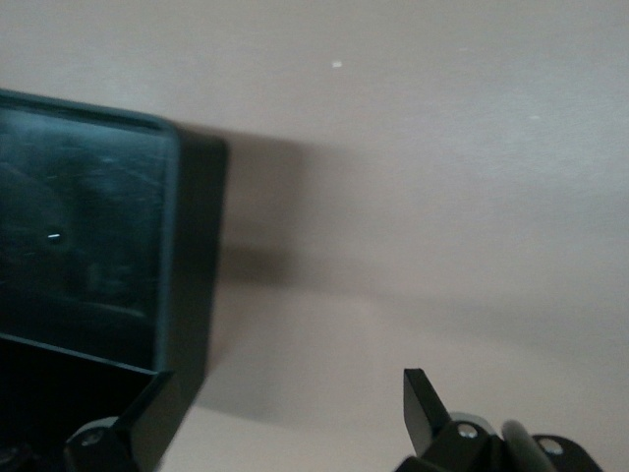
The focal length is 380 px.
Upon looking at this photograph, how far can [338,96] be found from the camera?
0.889 ft

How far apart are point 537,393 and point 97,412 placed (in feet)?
1.15

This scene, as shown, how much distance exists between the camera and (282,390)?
1.093 ft

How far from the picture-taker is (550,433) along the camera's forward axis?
301mm

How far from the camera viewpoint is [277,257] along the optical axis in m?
0.30

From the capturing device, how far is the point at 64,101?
0.25 metres

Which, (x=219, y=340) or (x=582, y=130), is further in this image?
(x=219, y=340)

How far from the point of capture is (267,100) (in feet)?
0.91

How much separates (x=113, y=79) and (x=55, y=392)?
0.26m

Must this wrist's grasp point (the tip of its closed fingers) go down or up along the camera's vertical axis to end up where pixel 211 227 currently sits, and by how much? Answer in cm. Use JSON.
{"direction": "up", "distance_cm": 6.7}

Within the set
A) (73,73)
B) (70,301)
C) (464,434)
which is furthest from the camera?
(70,301)

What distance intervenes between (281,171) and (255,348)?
0.15m

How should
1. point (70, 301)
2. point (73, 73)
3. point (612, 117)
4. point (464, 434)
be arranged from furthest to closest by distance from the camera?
point (70, 301) > point (73, 73) > point (612, 117) > point (464, 434)

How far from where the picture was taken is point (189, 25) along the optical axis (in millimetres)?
273

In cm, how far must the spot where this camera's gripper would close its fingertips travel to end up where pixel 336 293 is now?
14.5

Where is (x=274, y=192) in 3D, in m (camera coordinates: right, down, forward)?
(-0.033, -0.035, 0.293)

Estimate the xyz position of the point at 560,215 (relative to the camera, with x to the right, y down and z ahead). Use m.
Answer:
(0.173, -0.015, 0.268)

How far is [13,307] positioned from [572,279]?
462 mm

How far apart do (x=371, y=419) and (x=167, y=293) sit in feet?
0.70

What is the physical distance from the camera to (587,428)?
301 mm

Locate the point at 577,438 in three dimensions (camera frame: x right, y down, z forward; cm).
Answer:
(20.7, 15.9, 29.9)

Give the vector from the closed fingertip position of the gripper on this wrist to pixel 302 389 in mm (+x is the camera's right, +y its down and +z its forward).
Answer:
(-2, 73, 166)

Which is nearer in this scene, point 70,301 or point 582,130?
point 582,130

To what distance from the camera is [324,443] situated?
13.35 inches

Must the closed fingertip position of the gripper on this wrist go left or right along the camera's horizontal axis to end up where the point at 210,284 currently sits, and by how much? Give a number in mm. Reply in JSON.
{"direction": "left", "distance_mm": 72}

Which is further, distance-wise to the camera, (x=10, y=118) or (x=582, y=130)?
(x=10, y=118)

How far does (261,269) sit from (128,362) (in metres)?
0.14
